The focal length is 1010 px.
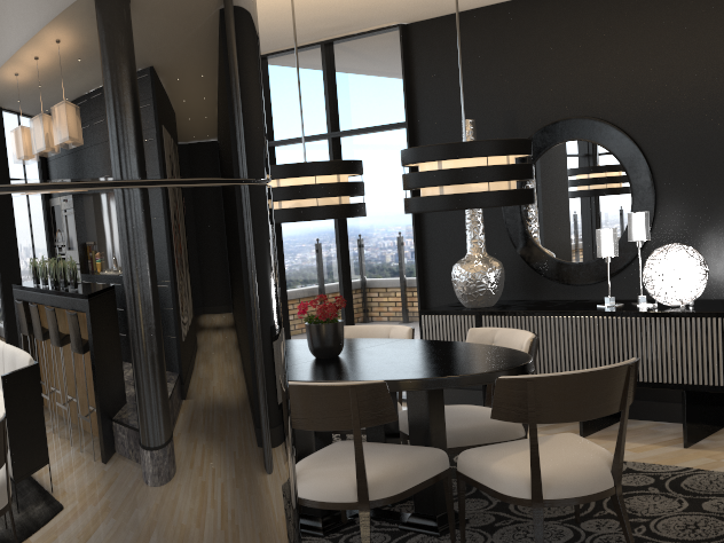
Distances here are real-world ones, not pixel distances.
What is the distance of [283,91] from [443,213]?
179cm

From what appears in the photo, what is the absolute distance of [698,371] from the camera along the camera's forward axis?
5.52 metres

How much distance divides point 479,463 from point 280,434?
2.85m

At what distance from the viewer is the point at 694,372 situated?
5.53 meters

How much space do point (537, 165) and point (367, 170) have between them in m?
1.45

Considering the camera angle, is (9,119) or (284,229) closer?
(9,119)

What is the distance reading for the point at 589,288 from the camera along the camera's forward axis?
6.56 metres

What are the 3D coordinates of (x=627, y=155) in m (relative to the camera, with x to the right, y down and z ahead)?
(1.62, -0.71, 6.29)

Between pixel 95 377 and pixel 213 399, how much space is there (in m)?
0.17

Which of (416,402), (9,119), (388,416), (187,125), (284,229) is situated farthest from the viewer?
(284,229)

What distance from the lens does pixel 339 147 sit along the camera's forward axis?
7.77m

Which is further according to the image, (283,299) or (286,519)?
(283,299)

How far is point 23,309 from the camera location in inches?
37.5

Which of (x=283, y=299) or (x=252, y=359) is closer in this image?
(x=252, y=359)

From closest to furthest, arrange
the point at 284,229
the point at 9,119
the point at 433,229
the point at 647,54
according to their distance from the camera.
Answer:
the point at 9,119, the point at 647,54, the point at 433,229, the point at 284,229

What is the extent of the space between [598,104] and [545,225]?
830 mm

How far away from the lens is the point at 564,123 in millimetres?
6543

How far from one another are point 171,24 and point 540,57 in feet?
19.1

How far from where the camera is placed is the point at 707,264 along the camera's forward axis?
18.7ft

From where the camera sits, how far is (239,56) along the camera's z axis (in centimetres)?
123

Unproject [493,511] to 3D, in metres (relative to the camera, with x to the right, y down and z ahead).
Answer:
(0.61, 1.11, 4.65)

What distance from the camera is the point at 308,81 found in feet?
25.9

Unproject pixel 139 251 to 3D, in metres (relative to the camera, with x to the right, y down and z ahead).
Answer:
(-0.23, -0.02, 1.05)
